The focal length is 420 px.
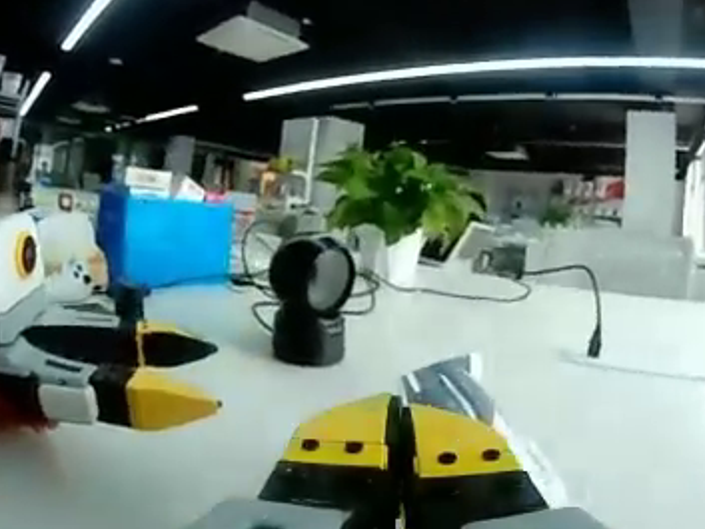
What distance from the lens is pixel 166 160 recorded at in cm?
555.9

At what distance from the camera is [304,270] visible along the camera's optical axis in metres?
0.427

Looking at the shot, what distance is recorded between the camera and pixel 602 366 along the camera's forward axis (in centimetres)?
43.8

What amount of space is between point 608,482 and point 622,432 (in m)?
0.082

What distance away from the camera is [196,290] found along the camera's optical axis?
26.58 inches

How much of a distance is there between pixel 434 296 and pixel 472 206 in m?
0.237

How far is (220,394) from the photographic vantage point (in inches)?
13.80

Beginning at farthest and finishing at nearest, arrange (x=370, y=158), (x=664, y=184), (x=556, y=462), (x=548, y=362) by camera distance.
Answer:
1. (x=664, y=184)
2. (x=370, y=158)
3. (x=548, y=362)
4. (x=556, y=462)

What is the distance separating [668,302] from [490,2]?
118.54 inches

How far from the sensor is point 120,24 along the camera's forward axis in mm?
3703

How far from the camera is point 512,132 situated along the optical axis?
198.95 inches

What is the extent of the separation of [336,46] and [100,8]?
256.2 centimetres

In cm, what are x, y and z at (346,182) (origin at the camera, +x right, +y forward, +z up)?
(-1.3, 87.4, 17.0)

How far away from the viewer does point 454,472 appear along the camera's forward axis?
0.079m

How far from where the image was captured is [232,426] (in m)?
0.302

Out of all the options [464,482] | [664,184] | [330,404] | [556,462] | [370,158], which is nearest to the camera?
[464,482]

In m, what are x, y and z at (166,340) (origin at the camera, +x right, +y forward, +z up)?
(-0.129, 0.270, -0.055)

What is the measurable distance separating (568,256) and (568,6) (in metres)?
2.701

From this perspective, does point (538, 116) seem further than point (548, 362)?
Yes

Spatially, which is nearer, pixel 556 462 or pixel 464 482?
pixel 464 482

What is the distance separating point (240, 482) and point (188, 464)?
1.51 inches

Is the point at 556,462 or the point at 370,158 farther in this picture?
the point at 370,158

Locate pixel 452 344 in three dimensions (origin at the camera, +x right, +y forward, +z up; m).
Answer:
(0.128, 0.540, -0.107)
